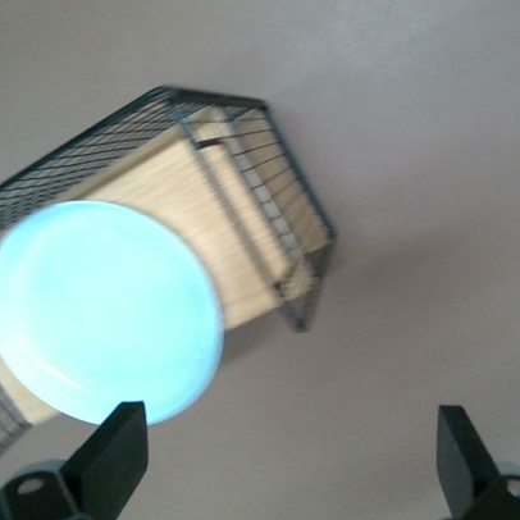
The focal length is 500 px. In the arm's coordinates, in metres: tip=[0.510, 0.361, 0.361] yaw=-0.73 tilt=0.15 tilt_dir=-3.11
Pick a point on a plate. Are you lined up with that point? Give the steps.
Plate: pixel (103, 311)
Spot straight below the gripper: (355, 217)
Error right in the picture ≈ -0.190 m
Error up in the picture ≈ -0.046 m
Picture right, in the arm's axes = (cos(yaw), sin(yaw)) = (cos(-0.73), sin(-0.73)) = (0.745, -0.667)
Picture up, in the arm's axes = (-sin(yaw), cos(yaw)) = (0.667, 0.745)
Move = error right × picture right + error up × picture up = -0.190 × (0.745, -0.667) + (-0.046) × (0.667, 0.745) = (-0.172, 0.092) m
Goal = tip + move = (0.510, 0.361) + (-0.172, 0.092) = (0.338, 0.453) m
Distance to move = √((-0.172)² + 0.092²) = 0.195 m
Lined up (within 0.02 m)? 0.195 ≥ 0.02, so no
